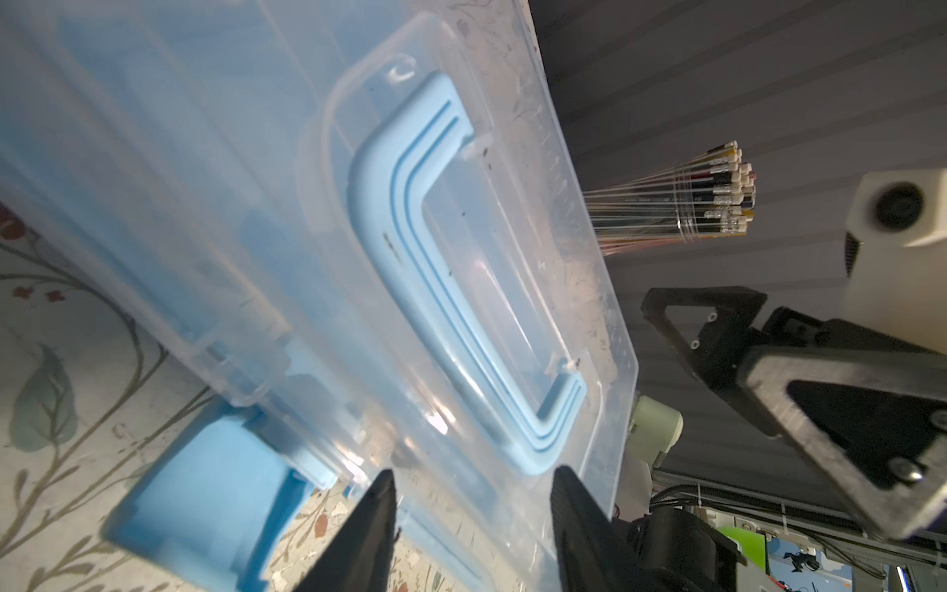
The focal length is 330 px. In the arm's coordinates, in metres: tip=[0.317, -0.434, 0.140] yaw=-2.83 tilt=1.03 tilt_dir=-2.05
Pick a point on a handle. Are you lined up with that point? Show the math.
Handle: pixel (406, 155)
Going straight down, the gripper lands at: (291, 433)
Error right in the image ≈ -0.037 m (measured in the arm's xy plane; from this camera angle, the point appears right of the landing spot)
Error up in the image ≈ 0.074 m
Image right, in the arm's axes = (cos(yaw), sin(yaw)) = (cos(-2.83), sin(-2.83)) = (-0.952, -0.307)
Image up, in the arm's axes = (-sin(yaw), cos(yaw)) = (0.307, -0.952)
Move = error right × image right + error up × image up = -0.037 × (-0.952, -0.307) + 0.074 × (0.307, -0.952) = (0.058, -0.059) m
Goal = tip + move = (0.317, -0.434) + (0.058, -0.059) = (0.375, -0.493) m
Distance to move = √(0.058² + (-0.059)²) = 0.083 m
Lined up (within 0.02 m)? 0.083 ≥ 0.02, so no
